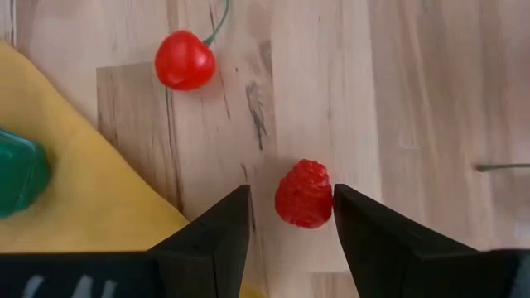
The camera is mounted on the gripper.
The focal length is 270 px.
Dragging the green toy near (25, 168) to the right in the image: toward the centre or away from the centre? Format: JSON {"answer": "toward the centre"}
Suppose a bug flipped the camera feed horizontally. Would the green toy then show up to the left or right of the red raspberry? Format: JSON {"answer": "right"}
